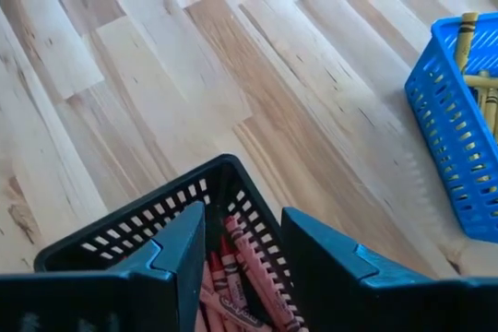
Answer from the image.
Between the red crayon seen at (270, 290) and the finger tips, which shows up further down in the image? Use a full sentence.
In the image, the red crayon seen at (270, 290) appears further down.

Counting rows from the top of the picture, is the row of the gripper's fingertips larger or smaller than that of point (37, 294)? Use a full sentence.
The row number is smaller for the gripper's fingertips.

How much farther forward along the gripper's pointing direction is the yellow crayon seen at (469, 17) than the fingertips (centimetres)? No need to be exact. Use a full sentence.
Along where the gripper points, the separation between its tips and the yellow crayon seen at (469, 17) is 11 cm.

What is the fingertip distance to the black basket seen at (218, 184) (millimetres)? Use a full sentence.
The distance separating the black basket seen at (218, 184) from the fingertips is 69 mm.

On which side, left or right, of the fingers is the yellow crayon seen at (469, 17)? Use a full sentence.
The lateral correction needed for the yellow crayon seen at (469, 17) is to the right.

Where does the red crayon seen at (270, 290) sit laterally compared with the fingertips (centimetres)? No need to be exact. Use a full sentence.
Seen from the wrist camera, the red crayon seen at (270, 290) is offset from the fingertips by 2 cm to the right.

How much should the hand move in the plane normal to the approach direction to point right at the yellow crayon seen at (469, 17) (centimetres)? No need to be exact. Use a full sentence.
The sideways and vertical offset from the gripper's axis to the yellow crayon seen at (469, 17) is 15 cm to the right and 8 cm up.

